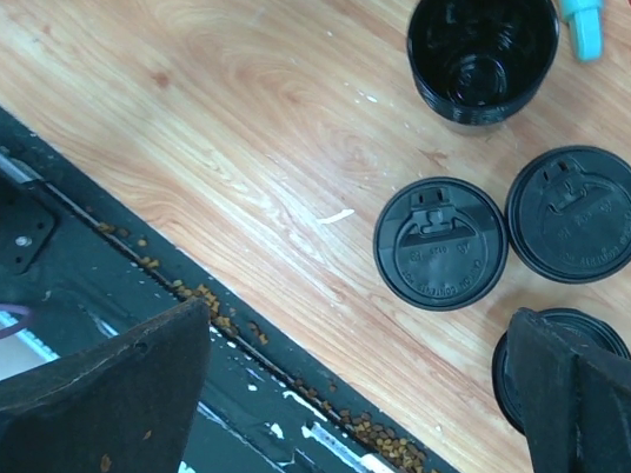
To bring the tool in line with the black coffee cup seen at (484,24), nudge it right.
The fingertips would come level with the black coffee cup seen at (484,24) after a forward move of 26.9 cm.
